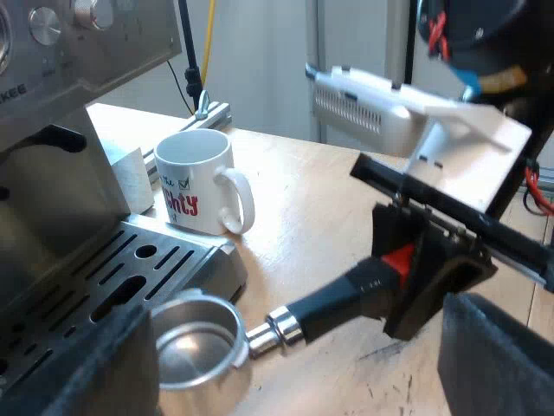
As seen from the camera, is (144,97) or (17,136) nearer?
(17,136)

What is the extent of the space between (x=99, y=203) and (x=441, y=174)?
32.3 centimetres

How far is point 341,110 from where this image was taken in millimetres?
311

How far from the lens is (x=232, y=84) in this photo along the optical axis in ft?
4.843

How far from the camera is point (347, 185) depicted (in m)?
0.647

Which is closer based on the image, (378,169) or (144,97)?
(378,169)

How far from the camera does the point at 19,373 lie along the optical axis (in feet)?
1.198

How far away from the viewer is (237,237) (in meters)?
0.572

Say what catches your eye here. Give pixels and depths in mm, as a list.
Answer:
- wooden table (320, 199): 623 mm
- white mug (197, 178): 527 mm
- espresso machine (52, 113): 290 mm

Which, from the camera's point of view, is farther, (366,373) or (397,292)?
(366,373)

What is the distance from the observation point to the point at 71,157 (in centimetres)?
45.0

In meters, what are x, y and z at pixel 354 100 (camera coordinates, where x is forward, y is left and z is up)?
(0.299, -0.040, 0.068)

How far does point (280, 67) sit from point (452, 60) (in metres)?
1.153

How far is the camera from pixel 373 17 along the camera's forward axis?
1228 millimetres

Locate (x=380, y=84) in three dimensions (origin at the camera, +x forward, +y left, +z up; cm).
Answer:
(29.5, -5.4, 7.7)

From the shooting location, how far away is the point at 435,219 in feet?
1.008

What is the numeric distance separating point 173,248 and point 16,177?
0.137 metres

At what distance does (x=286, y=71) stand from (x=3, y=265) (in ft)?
3.561
